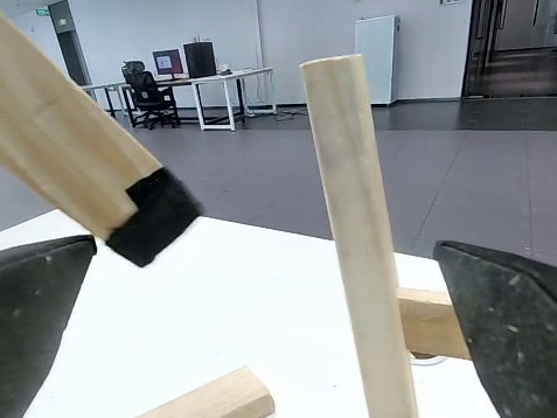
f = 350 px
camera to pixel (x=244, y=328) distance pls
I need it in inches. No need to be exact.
13

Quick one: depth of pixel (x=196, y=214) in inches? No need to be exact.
4

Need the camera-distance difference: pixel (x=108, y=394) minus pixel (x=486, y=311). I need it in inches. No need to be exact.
8

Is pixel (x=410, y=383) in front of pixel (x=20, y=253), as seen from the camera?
No.

